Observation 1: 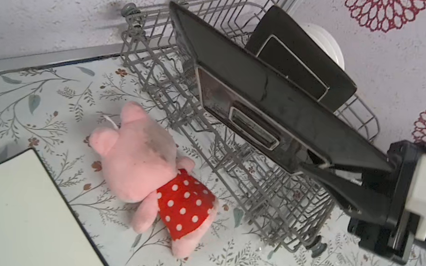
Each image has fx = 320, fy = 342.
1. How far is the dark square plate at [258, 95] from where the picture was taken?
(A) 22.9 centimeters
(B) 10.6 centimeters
(A)
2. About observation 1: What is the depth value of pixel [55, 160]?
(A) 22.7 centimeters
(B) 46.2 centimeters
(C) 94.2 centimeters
(B)
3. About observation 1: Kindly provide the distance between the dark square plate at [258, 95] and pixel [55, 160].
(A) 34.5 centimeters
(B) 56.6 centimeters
(A)
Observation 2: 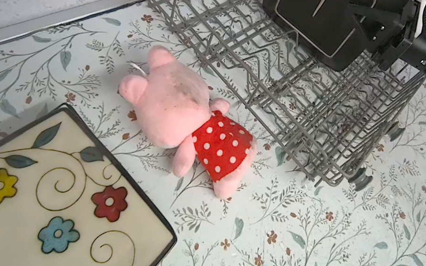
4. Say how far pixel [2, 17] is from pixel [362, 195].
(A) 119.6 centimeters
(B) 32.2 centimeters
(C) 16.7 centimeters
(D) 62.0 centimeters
(D)
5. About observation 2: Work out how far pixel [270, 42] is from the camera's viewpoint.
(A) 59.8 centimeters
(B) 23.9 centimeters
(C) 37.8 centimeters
(A)
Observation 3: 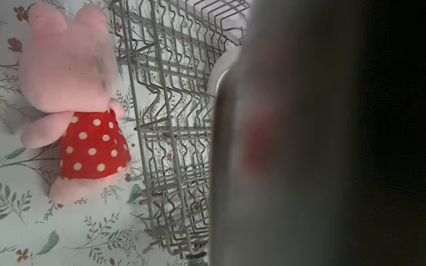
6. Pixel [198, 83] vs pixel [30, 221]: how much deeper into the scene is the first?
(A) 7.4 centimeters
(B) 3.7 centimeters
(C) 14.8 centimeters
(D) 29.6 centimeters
(D)
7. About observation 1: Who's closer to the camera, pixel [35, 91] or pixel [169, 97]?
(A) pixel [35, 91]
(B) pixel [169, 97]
(A)
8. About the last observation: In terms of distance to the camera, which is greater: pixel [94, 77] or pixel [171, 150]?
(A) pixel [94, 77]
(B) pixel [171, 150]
(B)
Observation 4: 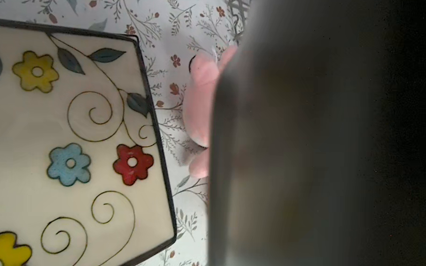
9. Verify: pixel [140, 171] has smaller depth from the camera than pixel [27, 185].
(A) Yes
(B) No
(B)
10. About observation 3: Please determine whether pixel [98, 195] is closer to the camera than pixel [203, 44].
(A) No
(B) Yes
(B)
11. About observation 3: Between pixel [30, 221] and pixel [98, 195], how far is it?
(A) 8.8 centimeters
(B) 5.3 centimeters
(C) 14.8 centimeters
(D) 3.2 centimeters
(A)
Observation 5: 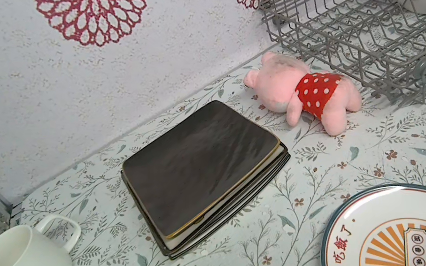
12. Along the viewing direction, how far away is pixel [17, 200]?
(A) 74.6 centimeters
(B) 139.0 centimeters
(A)
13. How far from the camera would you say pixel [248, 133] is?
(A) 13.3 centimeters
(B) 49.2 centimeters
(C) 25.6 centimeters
(B)
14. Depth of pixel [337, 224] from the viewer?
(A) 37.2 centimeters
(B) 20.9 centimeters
(A)
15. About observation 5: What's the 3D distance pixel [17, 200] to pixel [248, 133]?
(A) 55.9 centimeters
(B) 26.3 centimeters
(A)
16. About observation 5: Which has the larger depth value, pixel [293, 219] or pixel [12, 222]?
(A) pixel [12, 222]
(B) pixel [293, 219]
(A)
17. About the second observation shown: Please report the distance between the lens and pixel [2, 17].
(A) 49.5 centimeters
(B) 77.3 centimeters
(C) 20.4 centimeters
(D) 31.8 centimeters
(A)
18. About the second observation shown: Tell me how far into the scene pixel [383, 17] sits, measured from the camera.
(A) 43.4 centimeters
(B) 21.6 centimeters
(A)
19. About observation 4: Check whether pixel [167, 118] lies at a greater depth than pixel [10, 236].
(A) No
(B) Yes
(B)
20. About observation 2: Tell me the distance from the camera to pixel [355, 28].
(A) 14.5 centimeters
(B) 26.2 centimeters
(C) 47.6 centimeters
(C)
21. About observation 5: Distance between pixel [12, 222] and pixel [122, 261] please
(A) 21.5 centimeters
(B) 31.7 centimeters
(B)
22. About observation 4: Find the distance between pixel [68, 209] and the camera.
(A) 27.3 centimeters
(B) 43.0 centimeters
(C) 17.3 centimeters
(A)
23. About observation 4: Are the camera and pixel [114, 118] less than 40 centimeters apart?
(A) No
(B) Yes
(B)
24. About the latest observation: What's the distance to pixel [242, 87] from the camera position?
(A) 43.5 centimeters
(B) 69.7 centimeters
(B)
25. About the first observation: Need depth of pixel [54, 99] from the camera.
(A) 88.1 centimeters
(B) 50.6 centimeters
(B)
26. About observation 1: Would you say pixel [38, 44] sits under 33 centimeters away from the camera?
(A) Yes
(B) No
(B)
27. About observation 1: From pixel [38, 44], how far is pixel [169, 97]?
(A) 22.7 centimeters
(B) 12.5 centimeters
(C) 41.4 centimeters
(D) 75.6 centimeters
(A)
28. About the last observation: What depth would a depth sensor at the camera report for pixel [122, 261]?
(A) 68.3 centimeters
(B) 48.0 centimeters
(B)
